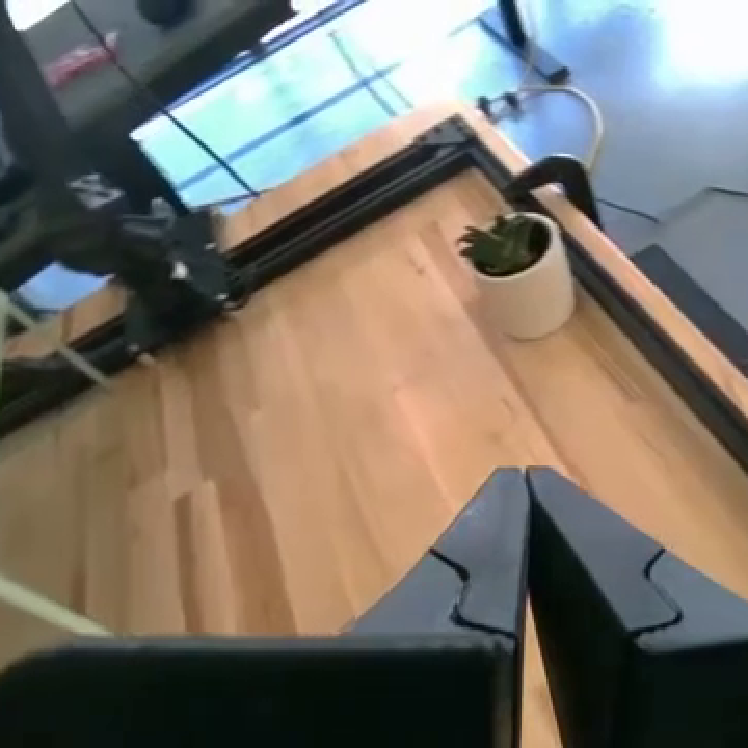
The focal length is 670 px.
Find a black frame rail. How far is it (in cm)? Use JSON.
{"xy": [447, 152], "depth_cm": 74.8}
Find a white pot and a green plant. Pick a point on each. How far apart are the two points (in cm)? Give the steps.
White pot: at (526, 300), depth ≈ 52.9 cm
Green plant: at (503, 248), depth ≈ 52.7 cm
Offset in the image plane ≈ 4.4 cm
Depth offset = 52.9 - 52.7 = 0.2 cm
Straight-line distance = √(offset in the image plane² + depth offset²) = √(4.4² + 0.2²) = 4.4 cm
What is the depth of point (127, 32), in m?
0.98
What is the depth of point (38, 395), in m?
0.74
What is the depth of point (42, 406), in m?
0.74
